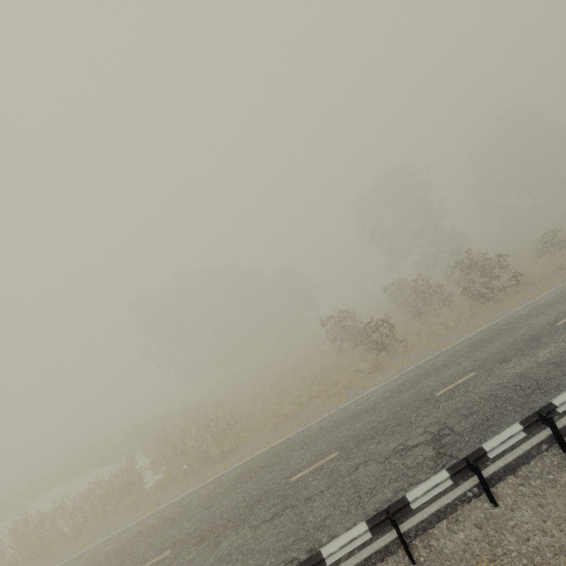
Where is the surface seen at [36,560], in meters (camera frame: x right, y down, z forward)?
(-11.16, 12.56, 12.82)

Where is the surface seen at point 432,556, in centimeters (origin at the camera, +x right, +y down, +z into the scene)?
(282, 515, 533)

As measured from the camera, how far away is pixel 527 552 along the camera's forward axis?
473 centimetres

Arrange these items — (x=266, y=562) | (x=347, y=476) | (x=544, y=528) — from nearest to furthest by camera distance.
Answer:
(x=544, y=528)
(x=266, y=562)
(x=347, y=476)

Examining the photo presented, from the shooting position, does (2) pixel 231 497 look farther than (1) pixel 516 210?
No

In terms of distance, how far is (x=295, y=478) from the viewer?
920 centimetres

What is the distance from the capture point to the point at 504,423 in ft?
24.5

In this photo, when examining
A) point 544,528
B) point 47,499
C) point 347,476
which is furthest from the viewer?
point 47,499

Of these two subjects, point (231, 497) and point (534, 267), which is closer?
point (231, 497)

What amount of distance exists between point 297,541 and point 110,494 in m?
14.1

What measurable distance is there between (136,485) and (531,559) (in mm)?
17133

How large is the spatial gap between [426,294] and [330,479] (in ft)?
57.6

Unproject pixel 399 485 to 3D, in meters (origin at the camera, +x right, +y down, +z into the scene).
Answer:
(2.90, 5.05, 7.05)

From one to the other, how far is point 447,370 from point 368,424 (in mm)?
4118

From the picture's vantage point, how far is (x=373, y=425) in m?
10.1

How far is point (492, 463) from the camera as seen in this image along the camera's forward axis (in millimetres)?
6500

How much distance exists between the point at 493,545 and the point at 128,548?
11.2 metres

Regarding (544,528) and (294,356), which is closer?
(544,528)

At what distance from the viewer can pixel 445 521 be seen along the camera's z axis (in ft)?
19.1

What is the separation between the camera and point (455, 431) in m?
7.98

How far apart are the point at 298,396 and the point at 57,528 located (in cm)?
1376

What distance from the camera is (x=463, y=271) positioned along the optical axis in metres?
19.6

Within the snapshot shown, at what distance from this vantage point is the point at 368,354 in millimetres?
19281
